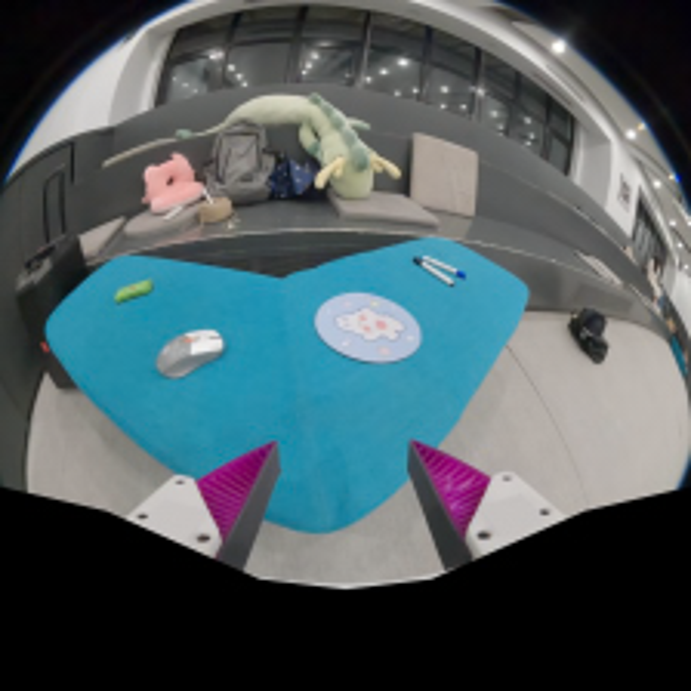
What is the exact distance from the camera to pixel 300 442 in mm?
327

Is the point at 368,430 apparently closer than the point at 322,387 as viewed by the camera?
Yes

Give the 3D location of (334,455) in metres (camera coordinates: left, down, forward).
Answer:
(0.014, 0.139, 0.321)

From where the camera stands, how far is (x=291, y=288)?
58.5 centimetres

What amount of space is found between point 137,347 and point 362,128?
4.655ft

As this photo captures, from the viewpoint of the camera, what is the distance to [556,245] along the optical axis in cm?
164.9

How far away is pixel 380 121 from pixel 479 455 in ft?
6.352

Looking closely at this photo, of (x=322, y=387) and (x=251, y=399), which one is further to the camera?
(x=322, y=387)

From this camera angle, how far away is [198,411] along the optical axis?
0.336 metres

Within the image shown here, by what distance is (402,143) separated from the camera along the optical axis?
116.4 centimetres

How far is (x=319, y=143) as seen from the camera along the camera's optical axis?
101.8 cm

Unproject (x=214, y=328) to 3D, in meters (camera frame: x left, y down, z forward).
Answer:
(0.246, -0.030, 0.464)

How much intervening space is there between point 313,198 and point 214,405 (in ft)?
3.919

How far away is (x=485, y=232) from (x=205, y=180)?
1.495m

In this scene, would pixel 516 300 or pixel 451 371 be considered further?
pixel 516 300

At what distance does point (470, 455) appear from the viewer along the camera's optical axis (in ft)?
2.598

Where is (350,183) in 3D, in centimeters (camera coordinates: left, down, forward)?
(-1.9, -70.4, 103.2)

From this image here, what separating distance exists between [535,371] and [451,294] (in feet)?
2.838

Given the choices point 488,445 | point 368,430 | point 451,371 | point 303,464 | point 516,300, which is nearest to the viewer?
point 303,464

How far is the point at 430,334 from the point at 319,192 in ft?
3.626

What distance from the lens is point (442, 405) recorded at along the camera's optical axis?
0.402m

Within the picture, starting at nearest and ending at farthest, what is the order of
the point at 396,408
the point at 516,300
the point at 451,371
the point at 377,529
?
the point at 396,408, the point at 451,371, the point at 377,529, the point at 516,300

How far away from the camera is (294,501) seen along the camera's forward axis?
0.271 metres
